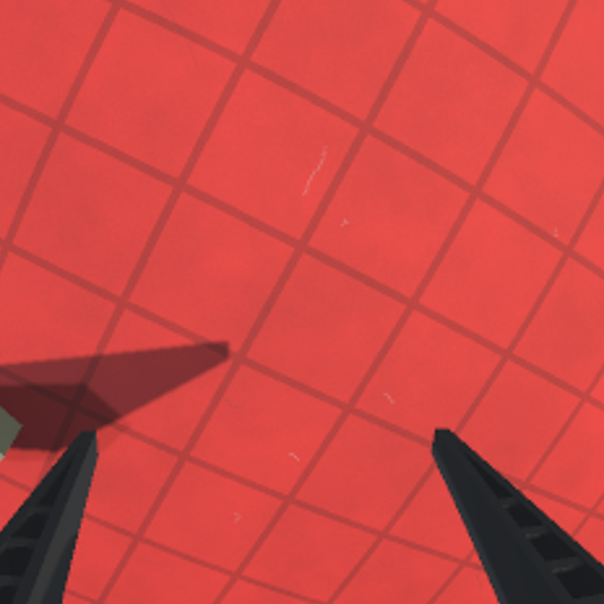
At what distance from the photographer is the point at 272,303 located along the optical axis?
0.634 ft

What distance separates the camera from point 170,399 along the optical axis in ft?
0.654

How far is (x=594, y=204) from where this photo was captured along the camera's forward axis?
0.643ft

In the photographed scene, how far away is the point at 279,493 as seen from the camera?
21.5cm

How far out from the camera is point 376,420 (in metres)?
0.210

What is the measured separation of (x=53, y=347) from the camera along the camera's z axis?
19.0 cm

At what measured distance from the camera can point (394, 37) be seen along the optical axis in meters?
0.173
